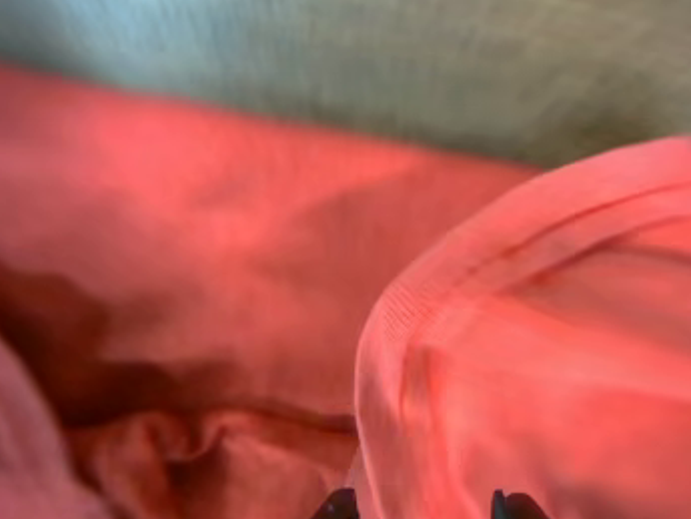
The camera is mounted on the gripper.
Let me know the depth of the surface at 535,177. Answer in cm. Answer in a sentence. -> In camera coordinates, the surface at 535,177 has a depth of 12.7 cm.
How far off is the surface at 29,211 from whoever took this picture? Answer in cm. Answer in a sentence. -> The surface at 29,211 lies at roughly 16.0 cm from the camera.
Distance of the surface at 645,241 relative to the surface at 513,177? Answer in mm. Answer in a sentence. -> Measured in 3D, the distance from the surface at 513,177 to the surface at 645,241 is 29 mm.
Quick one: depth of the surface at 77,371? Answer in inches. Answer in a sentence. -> In this image, the depth of the surface at 77,371 is roughly 6.4 in.
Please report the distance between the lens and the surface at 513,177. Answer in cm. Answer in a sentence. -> The surface at 513,177 appears at a camera distance of 12.8 cm.
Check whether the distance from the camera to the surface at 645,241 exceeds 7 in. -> No.
